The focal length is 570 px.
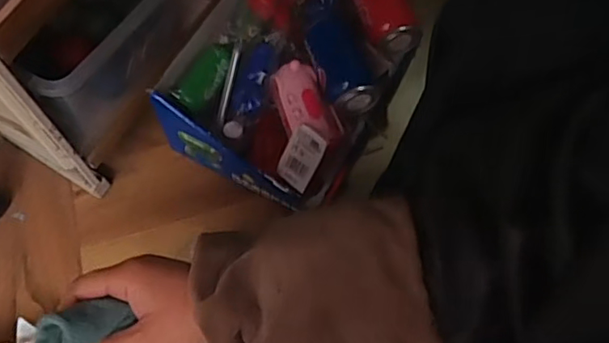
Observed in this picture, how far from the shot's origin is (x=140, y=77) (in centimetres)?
71.8

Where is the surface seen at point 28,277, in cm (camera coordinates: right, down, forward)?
(-35.2, 13.5, 71.7)

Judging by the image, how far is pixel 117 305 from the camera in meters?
0.392

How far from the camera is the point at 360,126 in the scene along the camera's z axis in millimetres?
754

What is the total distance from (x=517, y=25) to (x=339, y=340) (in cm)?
23.1

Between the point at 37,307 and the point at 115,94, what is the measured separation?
0.279m

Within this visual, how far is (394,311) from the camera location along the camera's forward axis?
1.139ft

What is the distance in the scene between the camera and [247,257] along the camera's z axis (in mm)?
368

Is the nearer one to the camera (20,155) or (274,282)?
(274,282)

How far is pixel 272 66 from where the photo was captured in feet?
2.500

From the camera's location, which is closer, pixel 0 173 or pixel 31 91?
pixel 31 91

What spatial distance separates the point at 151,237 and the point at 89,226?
0.083m

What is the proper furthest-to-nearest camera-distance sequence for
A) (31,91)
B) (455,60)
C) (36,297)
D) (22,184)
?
1. (22,184)
2. (36,297)
3. (31,91)
4. (455,60)

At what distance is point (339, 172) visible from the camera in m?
0.762

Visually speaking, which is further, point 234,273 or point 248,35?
point 248,35

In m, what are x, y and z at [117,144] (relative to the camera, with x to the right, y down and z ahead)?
(-0.257, -0.037, 0.770)

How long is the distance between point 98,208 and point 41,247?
0.086 metres

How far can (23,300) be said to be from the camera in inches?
27.69

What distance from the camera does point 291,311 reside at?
34.9cm

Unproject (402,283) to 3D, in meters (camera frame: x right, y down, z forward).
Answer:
(0.057, 0.066, 0.348)

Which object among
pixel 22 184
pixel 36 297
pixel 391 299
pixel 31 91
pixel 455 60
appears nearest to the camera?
pixel 391 299

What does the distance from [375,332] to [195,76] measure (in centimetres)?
48.2

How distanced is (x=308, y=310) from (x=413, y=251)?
7.2 cm
